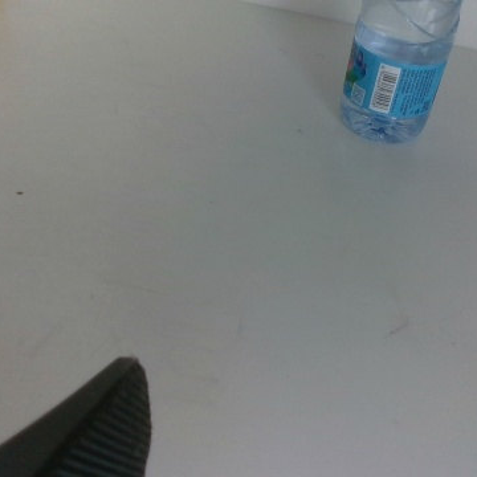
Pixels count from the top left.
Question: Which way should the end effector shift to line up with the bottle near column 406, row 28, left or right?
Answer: To reach the bottle near column 406, row 28, the hand has to go right.

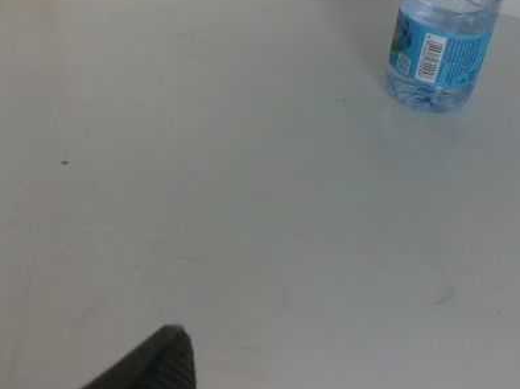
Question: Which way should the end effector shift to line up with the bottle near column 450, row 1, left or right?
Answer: To reach the bottle near column 450, row 1, the hand has to go right.

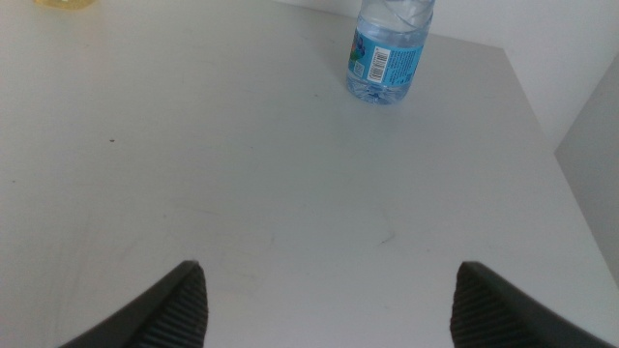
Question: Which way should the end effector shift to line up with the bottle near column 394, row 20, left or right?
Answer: To reach the bottle near column 394, row 20, the hand has to go right.

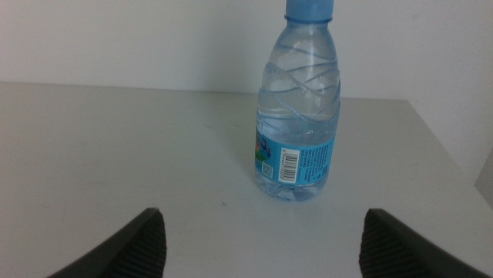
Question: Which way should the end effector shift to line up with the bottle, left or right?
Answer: To reach the bottle, the hand has to go right.

